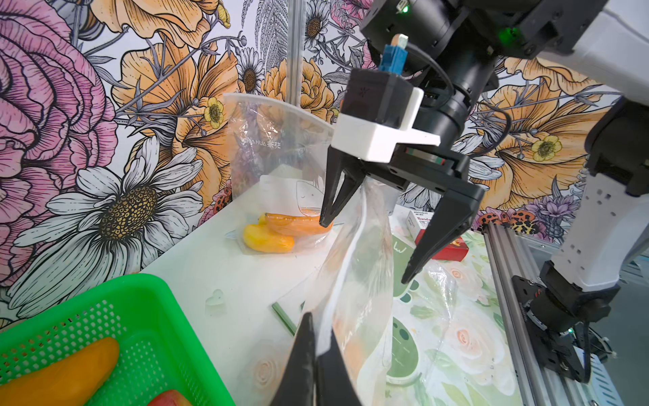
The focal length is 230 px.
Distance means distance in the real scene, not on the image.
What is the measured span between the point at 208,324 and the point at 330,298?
41.0 centimetres

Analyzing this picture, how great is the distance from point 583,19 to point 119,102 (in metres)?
0.542

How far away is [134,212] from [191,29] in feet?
1.102

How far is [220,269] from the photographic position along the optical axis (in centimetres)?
49.3

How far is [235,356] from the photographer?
36.9 centimetres

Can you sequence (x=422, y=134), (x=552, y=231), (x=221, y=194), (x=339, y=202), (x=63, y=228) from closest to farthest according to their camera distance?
(x=422, y=134)
(x=339, y=202)
(x=63, y=228)
(x=221, y=194)
(x=552, y=231)

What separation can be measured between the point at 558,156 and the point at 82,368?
3.376 feet

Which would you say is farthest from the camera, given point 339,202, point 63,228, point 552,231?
point 552,231

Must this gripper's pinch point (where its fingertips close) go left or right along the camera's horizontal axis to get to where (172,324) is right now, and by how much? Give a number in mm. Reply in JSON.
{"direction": "left", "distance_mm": 203}

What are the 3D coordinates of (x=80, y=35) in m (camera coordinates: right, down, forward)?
(-0.306, -0.195, 0.293)

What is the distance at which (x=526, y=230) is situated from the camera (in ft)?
2.331

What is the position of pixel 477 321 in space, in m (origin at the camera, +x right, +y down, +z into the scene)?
(0.327, 0.239, 0.464)

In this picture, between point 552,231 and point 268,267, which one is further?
point 552,231

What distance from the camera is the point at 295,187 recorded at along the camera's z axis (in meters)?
0.465

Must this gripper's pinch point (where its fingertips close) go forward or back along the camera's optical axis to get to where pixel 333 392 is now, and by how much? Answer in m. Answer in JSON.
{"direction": "back", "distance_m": 0.037}

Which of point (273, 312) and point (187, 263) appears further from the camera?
point (187, 263)

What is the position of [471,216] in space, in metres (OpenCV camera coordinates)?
(0.116, 0.014, 0.171)

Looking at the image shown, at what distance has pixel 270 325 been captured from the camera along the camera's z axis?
1.351 ft

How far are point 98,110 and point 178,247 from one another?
0.977 feet

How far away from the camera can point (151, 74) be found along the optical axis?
0.383m

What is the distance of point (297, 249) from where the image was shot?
0.554 metres

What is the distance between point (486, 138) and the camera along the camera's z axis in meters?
0.642

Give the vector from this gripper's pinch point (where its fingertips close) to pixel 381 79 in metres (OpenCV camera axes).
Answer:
(0.036, -0.113, 0.035)

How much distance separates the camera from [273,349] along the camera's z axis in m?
0.383

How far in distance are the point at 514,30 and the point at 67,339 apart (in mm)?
593

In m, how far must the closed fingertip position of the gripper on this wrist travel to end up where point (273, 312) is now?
0.381
